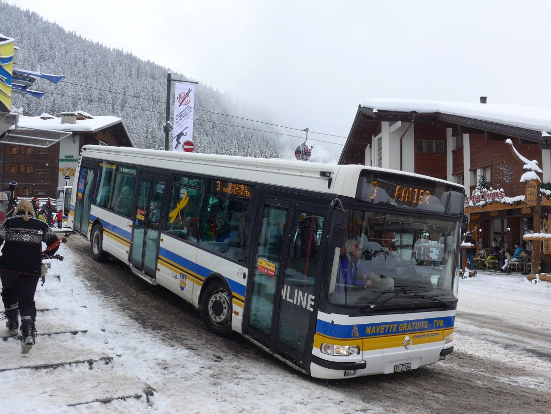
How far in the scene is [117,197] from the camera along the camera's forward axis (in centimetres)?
1084

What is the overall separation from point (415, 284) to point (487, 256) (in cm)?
1811

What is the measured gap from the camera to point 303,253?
5.62m

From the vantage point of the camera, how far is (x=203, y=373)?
17.8 ft

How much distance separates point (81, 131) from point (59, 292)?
135 feet

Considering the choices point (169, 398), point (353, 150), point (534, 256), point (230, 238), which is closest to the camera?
point (169, 398)

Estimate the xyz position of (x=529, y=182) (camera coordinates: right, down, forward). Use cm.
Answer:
(914, -89, 1659)

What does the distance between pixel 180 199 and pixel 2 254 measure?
3397 mm

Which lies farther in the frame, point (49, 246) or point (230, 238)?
point (230, 238)

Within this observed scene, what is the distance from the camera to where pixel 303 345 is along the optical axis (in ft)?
17.9

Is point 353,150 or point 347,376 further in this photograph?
point 353,150

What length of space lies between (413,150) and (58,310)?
2318 cm

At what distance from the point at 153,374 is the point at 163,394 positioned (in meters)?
0.57

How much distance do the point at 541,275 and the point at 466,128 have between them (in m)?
9.54

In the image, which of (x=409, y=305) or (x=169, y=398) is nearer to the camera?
(x=169, y=398)

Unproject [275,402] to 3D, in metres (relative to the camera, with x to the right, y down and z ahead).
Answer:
(0.01, 2.02, 4.77)

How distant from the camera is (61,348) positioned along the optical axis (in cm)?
543

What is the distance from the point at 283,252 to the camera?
5.90 metres

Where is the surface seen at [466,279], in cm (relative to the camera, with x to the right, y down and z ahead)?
(725, 276, 1749)

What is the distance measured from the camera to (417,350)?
5.68 metres

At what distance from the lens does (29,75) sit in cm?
1864

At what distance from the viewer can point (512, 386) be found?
19.3ft

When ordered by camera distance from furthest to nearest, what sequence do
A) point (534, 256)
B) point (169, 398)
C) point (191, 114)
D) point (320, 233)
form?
1. point (191, 114)
2. point (534, 256)
3. point (320, 233)
4. point (169, 398)
